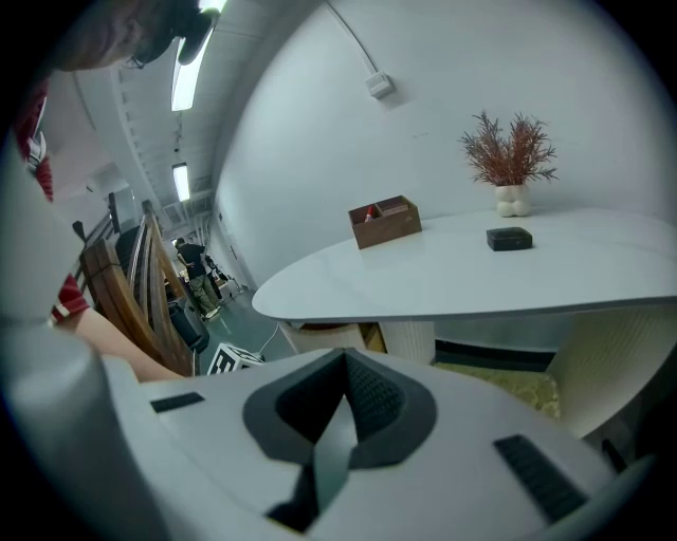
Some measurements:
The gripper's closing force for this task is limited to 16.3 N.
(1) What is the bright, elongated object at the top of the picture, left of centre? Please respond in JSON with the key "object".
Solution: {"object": "ceiling light"}
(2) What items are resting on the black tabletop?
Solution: The tabletop is white rather than black, and it holds an open brown box, a small dark box and a vase of reddish branches.
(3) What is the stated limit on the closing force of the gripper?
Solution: 16.3 N
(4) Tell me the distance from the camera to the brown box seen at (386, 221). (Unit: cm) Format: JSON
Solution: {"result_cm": 42.7}
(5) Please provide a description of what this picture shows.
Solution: A wide-angle view from a gripper shows a table with a few items against a plain wall, with people and leaning brown pieces on the left side of the room.
